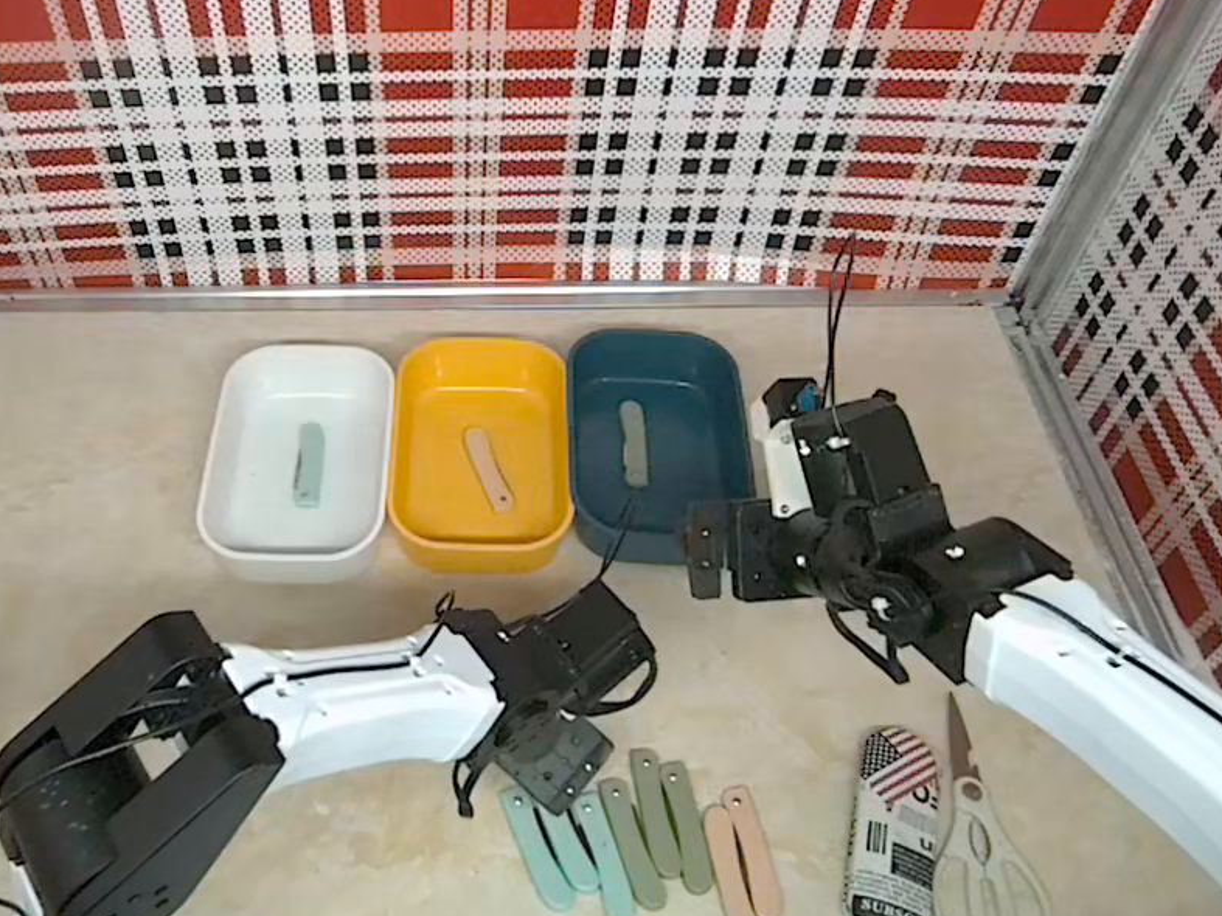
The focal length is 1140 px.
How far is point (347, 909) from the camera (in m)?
0.844
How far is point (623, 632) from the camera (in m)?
0.716
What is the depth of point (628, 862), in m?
0.848
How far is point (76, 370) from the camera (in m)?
1.175
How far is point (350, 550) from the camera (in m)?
0.958
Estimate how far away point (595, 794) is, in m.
0.886
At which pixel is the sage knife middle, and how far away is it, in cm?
(652, 817), 87.1 cm
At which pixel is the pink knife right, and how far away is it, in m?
(752, 910), 0.826 m
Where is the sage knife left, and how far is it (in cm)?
(626, 834), 86.2 cm
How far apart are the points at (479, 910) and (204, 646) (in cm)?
43.1
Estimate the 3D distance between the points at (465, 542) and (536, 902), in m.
0.296
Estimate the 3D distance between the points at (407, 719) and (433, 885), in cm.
32.4
